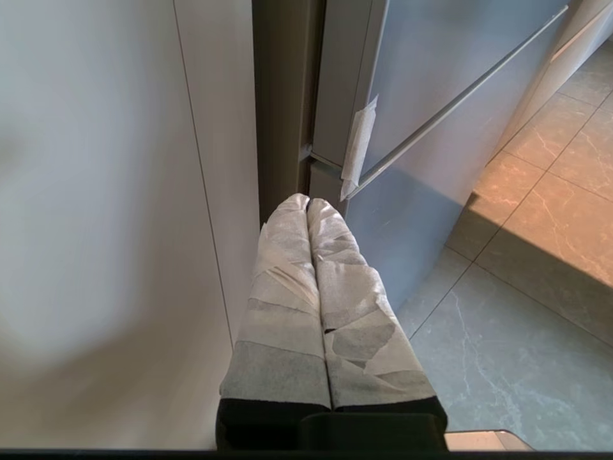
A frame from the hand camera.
Question: Checking: how far is the tiled floor seen at column 530, row 358 from my camera right now?
Answer: 1156 millimeters.

Question: Tell me which of the point at column 601, row 236 and the point at column 73, row 102 sits nearer to the lens.
Answer: The point at column 73, row 102.

Question: Tell which is farther away: the point at column 605, row 152 or the point at column 166, row 368.
Answer: The point at column 605, row 152.

Question: Depth reading at the point at column 280, row 32?
Answer: 317 millimeters.

Question: Judging from the image, how far is the point at column 605, row 152 from the tiled floor seen at column 530, row 358?
Answer: 980 millimeters.

Question: distance from the point at column 380, row 48 to the point at column 166, row 368?
Answer: 373 millimeters.

Question: Which is farther away in this picture, the point at column 543, row 338 or the point at column 380, row 48?
Answer: The point at column 543, row 338.

